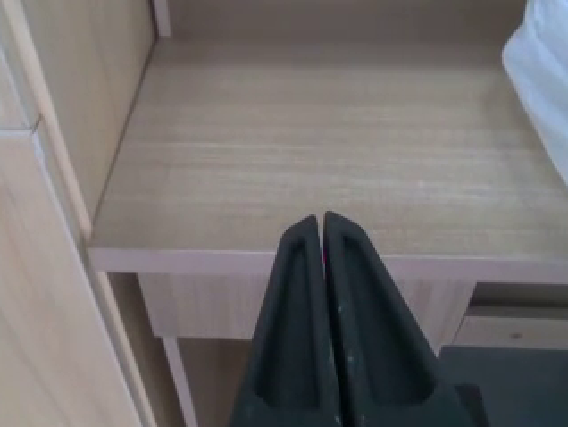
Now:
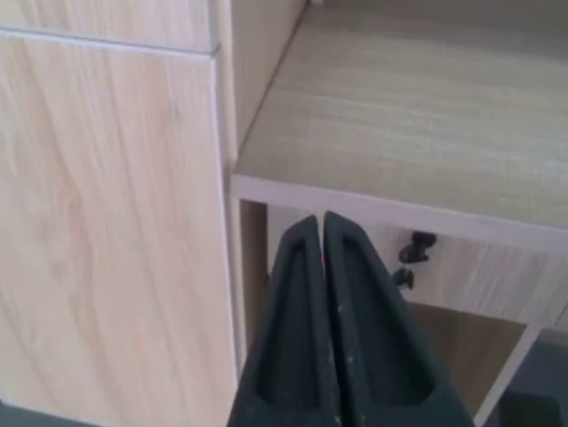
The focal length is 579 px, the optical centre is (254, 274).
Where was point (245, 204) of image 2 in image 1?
[113, 275]
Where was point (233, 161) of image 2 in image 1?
[87, 233]
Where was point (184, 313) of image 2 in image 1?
[74, 389]
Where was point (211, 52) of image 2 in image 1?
[31, 126]
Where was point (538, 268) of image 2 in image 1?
[426, 293]
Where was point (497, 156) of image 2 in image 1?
[367, 184]
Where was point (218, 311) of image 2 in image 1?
[110, 382]
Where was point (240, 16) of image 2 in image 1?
[61, 80]
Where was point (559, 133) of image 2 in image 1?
[426, 149]
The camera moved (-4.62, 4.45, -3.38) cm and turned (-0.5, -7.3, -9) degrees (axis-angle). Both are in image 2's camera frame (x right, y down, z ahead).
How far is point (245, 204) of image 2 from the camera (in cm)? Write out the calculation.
Match in image 1: (113, 275)
Lens distortion: small
Without the rotation = (113, 275) rotated by (0.5, 7.3, 9) degrees = (191, 254)
Disparity in x = 191 - 245 = -54 px
Pixels from centre = 191 - 254 = -63 px
Depth = (focal length * move right - pixels from centre * move ahead) / disparity = (579 * (-4.62) - (-63) * (-3.38)) / (-54) = (-2674.98 - 212.94) / (-54) = -2887.92 / (-54) = 53.5 cm
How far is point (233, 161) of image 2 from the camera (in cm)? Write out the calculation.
Match in image 1: (87, 233)
Lens distortion: small
Without the rotation = (87, 233) rotated by (0.5, 7.3, 9) degrees = (173, 210)
Disparity in x = 173 - 233 = -60 px
Pixels from centre = 173 - 254 = -81 px
Depth = (focal length * move right - pixels from centre * move ahead) / disparity = (579 * (-4.62) - (-81) * (-3.38)) / (-60) = (-2674.98 - 273.78) / (-60) = -2948.76 / (-60) = 49.1 cm
